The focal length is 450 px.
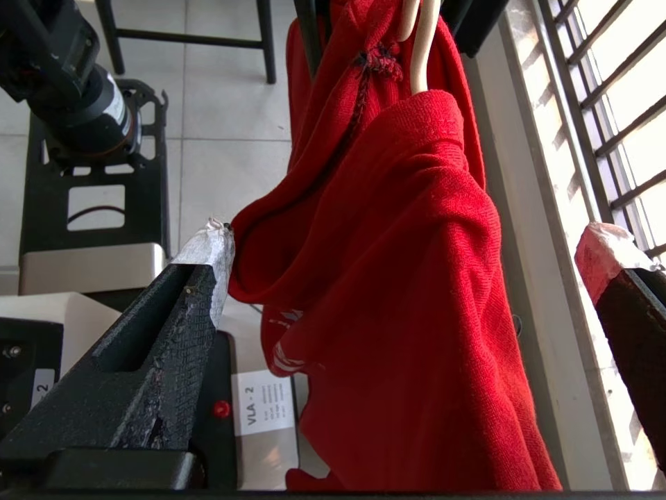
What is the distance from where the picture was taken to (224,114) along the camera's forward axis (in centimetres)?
130.4

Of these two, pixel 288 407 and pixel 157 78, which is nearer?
pixel 288 407

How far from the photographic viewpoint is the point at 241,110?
1314 millimetres

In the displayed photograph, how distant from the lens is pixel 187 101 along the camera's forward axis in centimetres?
130.6

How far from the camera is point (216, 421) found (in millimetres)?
802

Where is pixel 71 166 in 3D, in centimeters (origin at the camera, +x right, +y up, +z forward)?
(-31.7, 10.2, 57.4)

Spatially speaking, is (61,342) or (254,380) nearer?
(61,342)

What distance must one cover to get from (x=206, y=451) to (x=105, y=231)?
44.0cm

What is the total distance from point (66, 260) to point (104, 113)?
0.171m

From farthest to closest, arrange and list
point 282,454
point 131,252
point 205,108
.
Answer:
point 205,108, point 282,454, point 131,252

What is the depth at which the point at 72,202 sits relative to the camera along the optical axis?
56.4 cm

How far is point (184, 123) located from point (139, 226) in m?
0.820

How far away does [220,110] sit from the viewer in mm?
1308

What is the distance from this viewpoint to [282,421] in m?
0.803

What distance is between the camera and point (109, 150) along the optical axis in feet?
1.824

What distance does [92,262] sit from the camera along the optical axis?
53.5 cm

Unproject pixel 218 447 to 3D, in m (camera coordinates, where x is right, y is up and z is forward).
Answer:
(-0.196, -0.340, 0.791)

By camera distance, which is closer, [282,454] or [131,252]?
[131,252]

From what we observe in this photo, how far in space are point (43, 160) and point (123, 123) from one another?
123 mm

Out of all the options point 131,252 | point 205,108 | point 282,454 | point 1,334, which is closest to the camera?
point 1,334

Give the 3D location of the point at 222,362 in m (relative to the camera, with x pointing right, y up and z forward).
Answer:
(-0.197, -0.201, 0.828)

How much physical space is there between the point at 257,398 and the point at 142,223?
40.3 cm

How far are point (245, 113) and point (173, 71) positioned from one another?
0.802 feet
